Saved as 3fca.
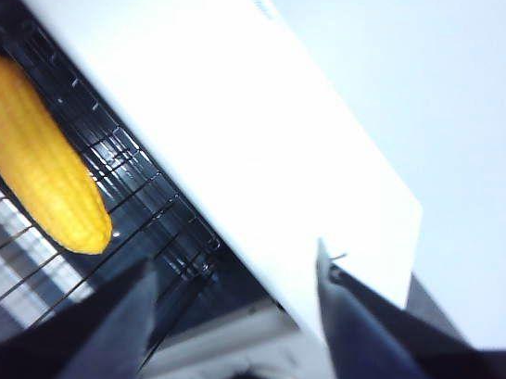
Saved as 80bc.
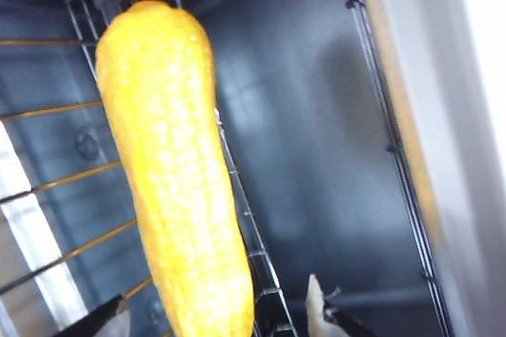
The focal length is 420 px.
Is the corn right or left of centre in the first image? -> left
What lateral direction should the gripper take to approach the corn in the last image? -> left
